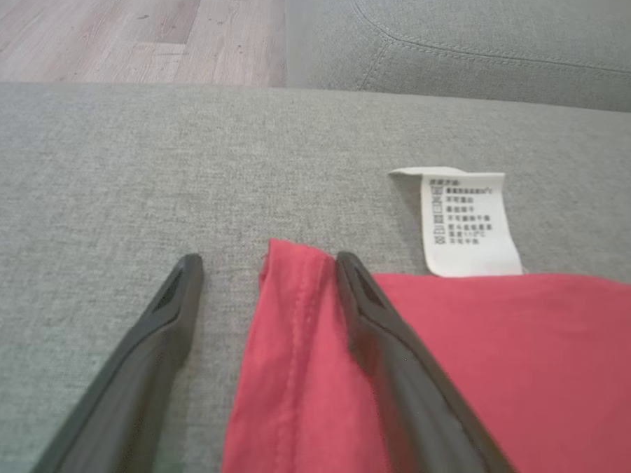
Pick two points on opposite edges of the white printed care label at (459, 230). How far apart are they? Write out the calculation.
True size ≈ 3.8 cm
Endpoints: (446, 169), (469, 275)
Size in pixels = √((469 - 446)² + (275 - 169)²) = 108 px
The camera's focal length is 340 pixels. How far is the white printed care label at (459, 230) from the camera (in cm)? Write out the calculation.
Depth = focal length × true size / size in pixels = 340 × 3.8 / 108 = 12.0 cm
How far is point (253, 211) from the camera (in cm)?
11.6
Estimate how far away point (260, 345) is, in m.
0.085
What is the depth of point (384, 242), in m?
0.111
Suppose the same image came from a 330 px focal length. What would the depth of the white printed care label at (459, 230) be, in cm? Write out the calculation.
Depth = focal length × true size / size in pixels = 330 × 3.8 / 108 = 11.6 cm
